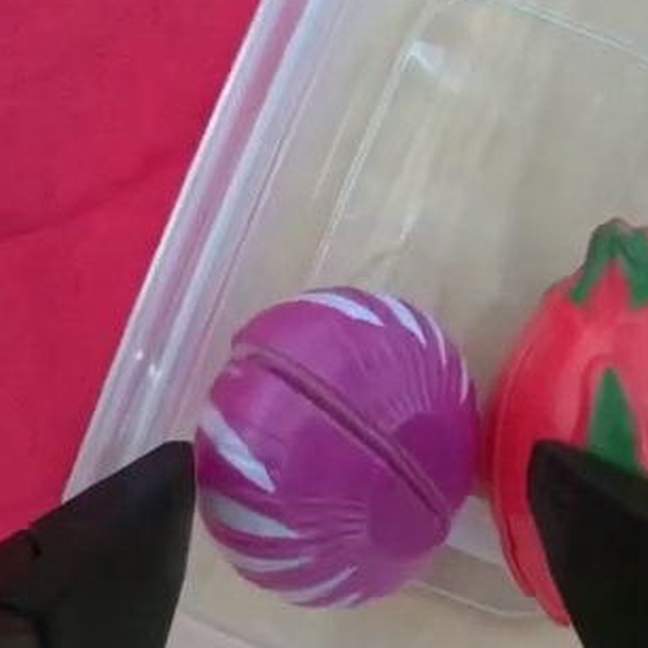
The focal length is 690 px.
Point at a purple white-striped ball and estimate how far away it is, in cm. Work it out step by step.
Location: (339, 447)
Edge pixels: (270, 589), (405, 301)
Apparent span = √((405 − 270)² + (589 − 301)²) = 318 px
Actual span ≈ 5.1 cm
Distance = focal length × actual span / apparent span = 690 × 5.1 / 318 = 11.1 cm
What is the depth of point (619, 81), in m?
0.16
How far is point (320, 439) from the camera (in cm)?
10.2
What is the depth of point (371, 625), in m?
0.15
